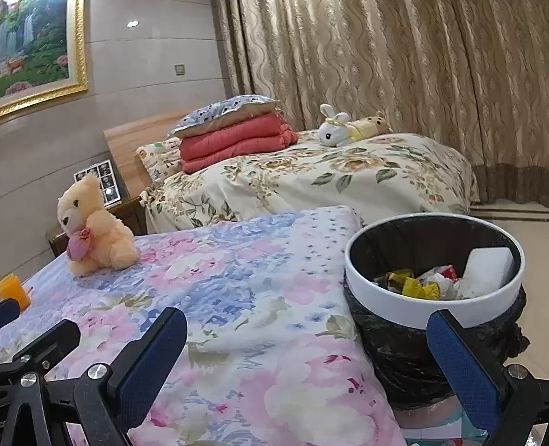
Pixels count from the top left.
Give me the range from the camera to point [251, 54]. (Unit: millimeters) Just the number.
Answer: 2028
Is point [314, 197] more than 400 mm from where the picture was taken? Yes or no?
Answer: Yes
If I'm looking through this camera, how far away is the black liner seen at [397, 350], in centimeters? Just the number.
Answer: 21.6
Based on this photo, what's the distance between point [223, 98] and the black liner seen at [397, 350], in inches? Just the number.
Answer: 98.1
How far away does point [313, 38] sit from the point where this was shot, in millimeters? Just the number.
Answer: 1736
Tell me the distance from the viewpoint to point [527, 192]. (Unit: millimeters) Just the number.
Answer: 1286
